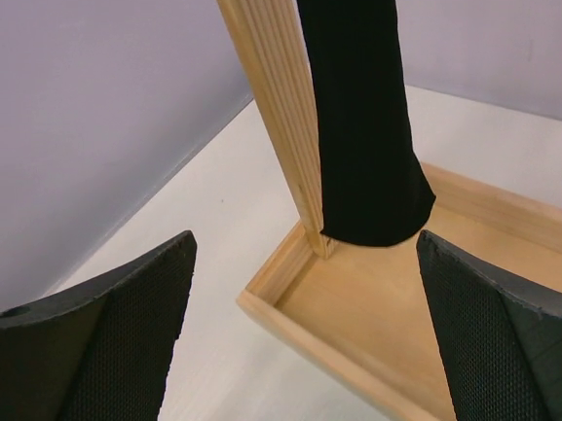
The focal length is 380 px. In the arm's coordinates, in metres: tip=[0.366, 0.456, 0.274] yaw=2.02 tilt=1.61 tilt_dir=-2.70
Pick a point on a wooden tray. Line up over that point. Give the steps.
Wooden tray: at (352, 309)
Spot straight below the gripper: (361, 387)
Error right in the image ≈ -0.005 m
Error up in the image ≈ 0.086 m
Image right, in the arm's axes = (cos(yaw), sin(yaw)) = (cos(2.02), sin(2.02)) = (-0.434, 0.901)
Image up, in the arm's axes = (-sin(yaw), cos(yaw)) = (-0.901, -0.434)
Move = error right × image right + error up × image up = -0.005 × (-0.434, 0.901) + 0.086 × (-0.901, -0.434) = (-0.075, -0.042) m
Goal = tip + move = (0.366, 0.456) + (-0.075, -0.042) = (0.291, 0.414) m
Distance to move = √((-0.075)² + (-0.042)²) = 0.086 m
Lined up to begin with (within 0.02 m)? 0.086 ≥ 0.02, so no
